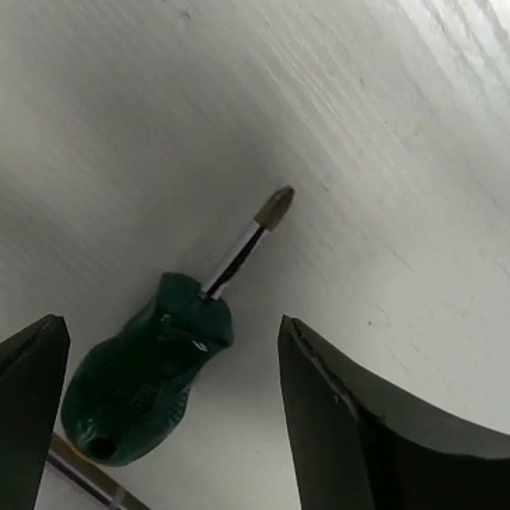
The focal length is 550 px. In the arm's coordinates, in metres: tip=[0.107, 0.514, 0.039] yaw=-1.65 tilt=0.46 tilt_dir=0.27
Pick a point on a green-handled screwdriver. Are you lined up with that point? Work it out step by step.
Green-handled screwdriver: pixel (131, 384)
Spot straight below the gripper: (171, 331)
Gap right in the picture: about -0.010 m
Gap up in the picture: about -0.013 m
Picture right, in the arm's axes = (cos(yaw), sin(yaw)) = (cos(-1.65), sin(-1.65)) = (-0.079, -0.997)
Picture up, in the arm's axes = (-sin(yaw), cos(yaw)) = (0.997, -0.079)
Move = gap right * picture right + gap up * picture up = -0.010 * (-0.079, -0.997) + (-0.013) * (0.997, -0.079) = (-0.012, 0.011) m
Goal = tip + move = (0.107, 0.514) + (-0.012, 0.011) = (0.095, 0.525) m
Length of the move = sqrt((-0.012)^2 + 0.011^2) = 0.016 m
Lined up (within 0.02 m)? 0.016 < 0.02, so yes
